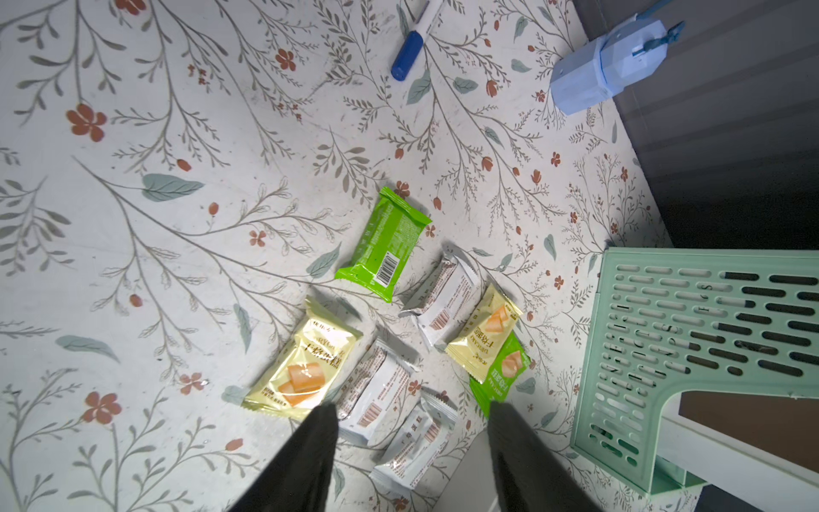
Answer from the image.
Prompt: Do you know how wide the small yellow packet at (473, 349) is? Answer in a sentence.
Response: The span of the small yellow packet at (473, 349) from edge to edge is 4 cm.

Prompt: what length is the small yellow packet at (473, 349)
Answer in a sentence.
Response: Lengthwise, the small yellow packet at (473, 349) comes in at around 8 cm.

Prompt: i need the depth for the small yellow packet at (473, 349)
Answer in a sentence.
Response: Judging by eye, the small yellow packet at (473, 349) is 28 cm from the camera.

